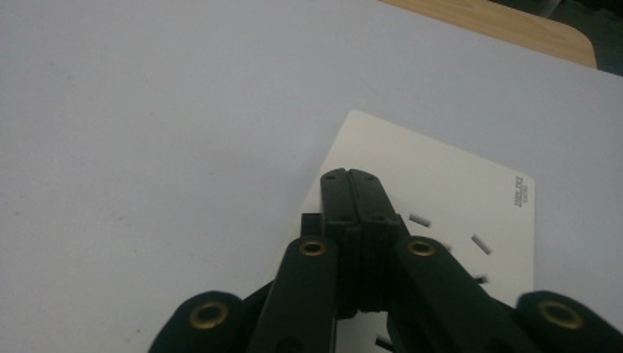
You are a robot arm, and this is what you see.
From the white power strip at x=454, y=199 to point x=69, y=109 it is 180 mm.
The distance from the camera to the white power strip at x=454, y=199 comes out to 124 mm.
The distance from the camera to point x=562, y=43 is 274 mm.
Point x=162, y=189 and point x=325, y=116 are 88 mm apart.
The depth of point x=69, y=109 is 153 mm.
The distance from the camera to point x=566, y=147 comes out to 180 mm.
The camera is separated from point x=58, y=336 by 105 mm.
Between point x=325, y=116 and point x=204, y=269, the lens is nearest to point x=204, y=269.
